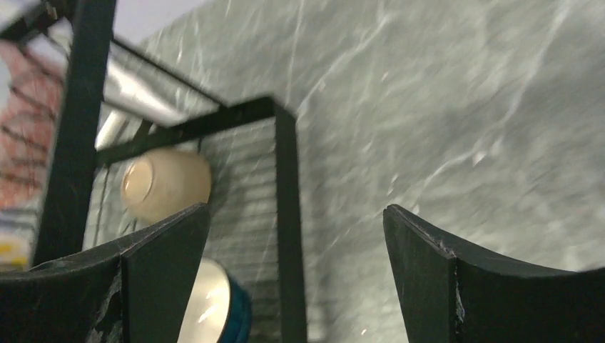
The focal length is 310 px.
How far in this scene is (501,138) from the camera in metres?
0.279

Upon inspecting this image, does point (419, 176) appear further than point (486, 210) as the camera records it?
Yes

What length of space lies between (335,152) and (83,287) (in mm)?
303

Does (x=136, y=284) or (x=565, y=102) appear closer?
(x=136, y=284)

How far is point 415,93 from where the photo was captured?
1.075ft

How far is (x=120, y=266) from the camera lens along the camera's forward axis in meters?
0.078

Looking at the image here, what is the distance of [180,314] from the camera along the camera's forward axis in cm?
11.3

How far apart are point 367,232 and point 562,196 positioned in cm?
16.6

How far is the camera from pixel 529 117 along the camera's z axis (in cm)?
27.3

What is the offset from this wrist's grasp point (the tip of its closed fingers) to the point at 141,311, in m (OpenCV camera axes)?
(-0.042, 0.022, -0.062)

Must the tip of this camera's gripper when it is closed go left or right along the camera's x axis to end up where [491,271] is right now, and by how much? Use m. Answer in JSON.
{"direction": "right", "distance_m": 0.043}

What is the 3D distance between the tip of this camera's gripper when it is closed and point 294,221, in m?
0.172

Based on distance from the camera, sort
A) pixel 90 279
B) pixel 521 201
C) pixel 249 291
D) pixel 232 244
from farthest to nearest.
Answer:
pixel 232 244, pixel 249 291, pixel 521 201, pixel 90 279

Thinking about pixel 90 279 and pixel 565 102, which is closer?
pixel 90 279

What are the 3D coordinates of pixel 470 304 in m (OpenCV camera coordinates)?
(0.036, 0.030, 0.068)

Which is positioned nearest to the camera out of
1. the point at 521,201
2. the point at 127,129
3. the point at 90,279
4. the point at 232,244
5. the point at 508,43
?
the point at 90,279

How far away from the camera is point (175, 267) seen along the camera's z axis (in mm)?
109

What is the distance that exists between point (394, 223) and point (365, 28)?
32.2 cm

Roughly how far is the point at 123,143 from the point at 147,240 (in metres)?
0.407

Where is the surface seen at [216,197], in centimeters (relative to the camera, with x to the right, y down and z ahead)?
(-12.5, 3.7, 42.1)

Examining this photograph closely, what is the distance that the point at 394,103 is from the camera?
33.6 cm

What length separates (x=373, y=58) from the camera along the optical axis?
1.189 feet

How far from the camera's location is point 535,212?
0.254 metres

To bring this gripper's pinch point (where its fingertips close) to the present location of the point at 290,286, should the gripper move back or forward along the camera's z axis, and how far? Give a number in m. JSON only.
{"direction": "forward", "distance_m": 0.139}

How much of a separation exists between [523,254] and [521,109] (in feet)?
0.416

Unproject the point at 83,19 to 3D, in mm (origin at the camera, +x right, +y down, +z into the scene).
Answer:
(-120, -81, 164)

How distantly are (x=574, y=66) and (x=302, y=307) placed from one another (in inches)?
12.93
